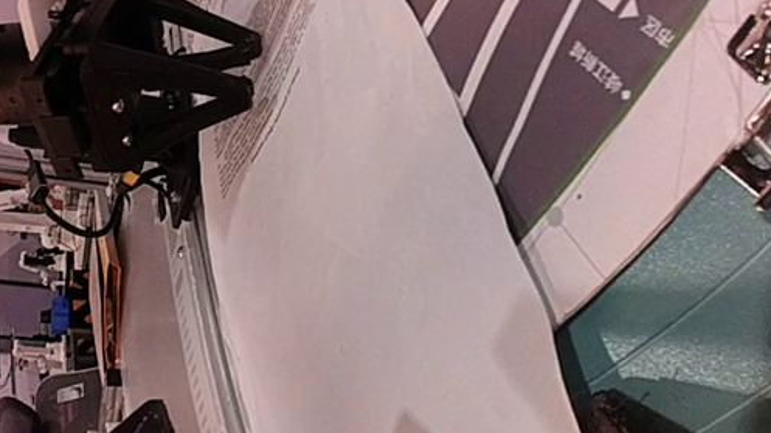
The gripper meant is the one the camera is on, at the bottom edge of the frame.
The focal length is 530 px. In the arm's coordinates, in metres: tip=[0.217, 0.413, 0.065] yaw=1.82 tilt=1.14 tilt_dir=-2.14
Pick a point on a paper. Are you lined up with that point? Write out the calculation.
Paper: pixel (387, 320)
Where the gripper would land if it went straight down: (503, 405)
Gap right in the picture ≈ -0.047 m
Gap up in the picture ≈ 0.021 m
Picture right, in the arm's axes = (cos(yaw), sin(yaw)) = (cos(1.82), sin(1.82)) = (-0.247, 0.969)
Picture up, in the arm's axes = (-sin(yaw), cos(yaw)) = (-0.969, -0.247)
Move = gap right × picture right + gap up × picture up = -0.047 × (-0.247, 0.969) + 0.021 × (-0.969, -0.247) = (-0.009, -0.051) m
New position = tip + move = (0.217, 0.413) + (-0.009, -0.051) = (0.208, 0.362) m
Distance to move = √((-0.009)² + (-0.051)²) = 0.052 m
Lined up (within 0.02 m)? 0.052 ≥ 0.02, so no
